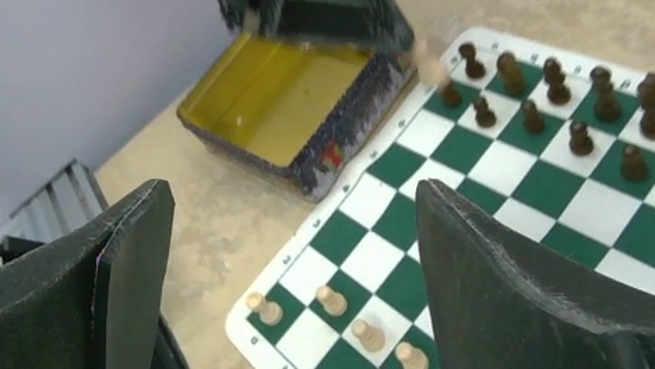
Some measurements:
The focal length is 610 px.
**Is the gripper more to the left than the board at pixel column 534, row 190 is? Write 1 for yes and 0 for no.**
1

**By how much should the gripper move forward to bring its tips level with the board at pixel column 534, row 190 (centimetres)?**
14.7

